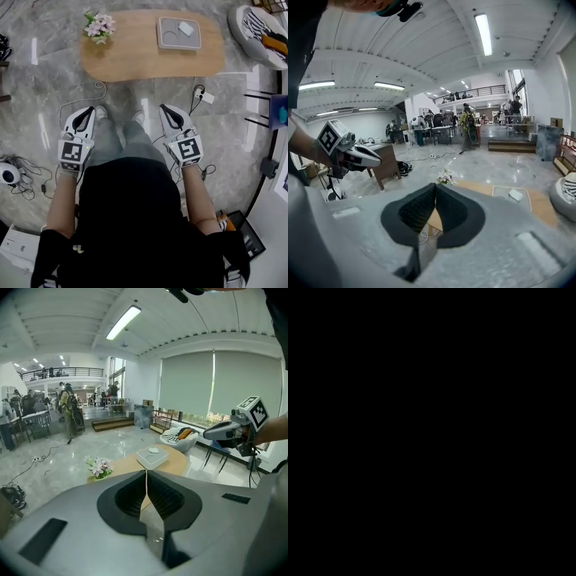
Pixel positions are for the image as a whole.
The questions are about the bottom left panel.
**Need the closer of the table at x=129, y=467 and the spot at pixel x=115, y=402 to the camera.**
The table at x=129, y=467

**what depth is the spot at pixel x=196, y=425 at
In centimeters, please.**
Approximately 229cm

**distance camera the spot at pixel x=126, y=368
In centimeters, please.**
Approximately 389cm

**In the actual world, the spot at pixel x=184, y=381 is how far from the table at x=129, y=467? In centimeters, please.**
Approximately 268cm

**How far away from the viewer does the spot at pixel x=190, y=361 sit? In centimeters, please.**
Approximately 182cm

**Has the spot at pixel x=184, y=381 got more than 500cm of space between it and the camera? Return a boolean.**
False

